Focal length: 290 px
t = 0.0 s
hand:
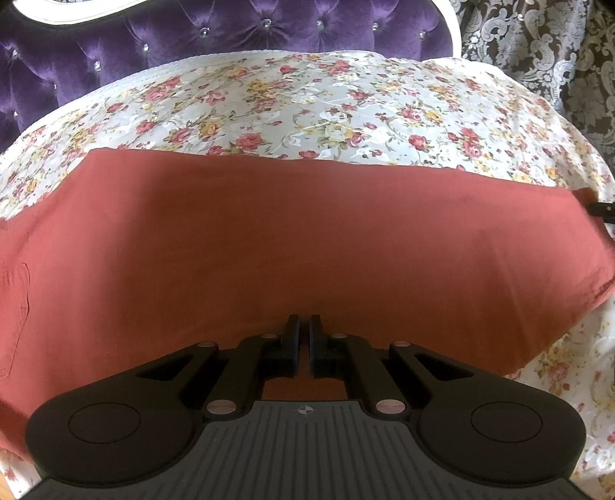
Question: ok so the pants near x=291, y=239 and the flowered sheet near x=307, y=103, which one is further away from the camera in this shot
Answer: flowered sheet

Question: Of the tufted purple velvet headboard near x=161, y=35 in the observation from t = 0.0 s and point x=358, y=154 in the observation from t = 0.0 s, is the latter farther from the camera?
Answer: nope

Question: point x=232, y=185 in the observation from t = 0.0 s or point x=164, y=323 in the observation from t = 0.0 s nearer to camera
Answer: point x=164, y=323 in the observation from t = 0.0 s

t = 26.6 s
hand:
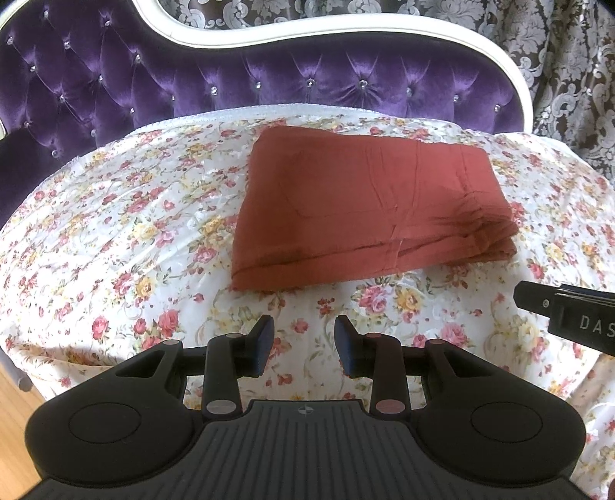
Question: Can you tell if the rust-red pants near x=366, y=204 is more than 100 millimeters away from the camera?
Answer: yep

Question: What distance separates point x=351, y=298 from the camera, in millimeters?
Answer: 248

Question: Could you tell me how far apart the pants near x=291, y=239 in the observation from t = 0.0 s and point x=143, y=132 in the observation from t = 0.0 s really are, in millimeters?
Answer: 226

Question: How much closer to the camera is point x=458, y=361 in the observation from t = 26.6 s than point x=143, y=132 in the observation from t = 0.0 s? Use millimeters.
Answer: 179

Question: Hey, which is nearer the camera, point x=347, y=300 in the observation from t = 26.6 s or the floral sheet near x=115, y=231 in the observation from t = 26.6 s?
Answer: point x=347, y=300 in the observation from t = 26.6 s

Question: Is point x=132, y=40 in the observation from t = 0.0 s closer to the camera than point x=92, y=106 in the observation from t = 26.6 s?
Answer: yep

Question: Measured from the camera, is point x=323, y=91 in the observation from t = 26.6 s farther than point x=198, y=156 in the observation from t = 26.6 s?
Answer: yep

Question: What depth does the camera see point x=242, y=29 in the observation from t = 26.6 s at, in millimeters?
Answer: 435

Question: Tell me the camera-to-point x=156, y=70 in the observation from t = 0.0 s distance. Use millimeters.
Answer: 339

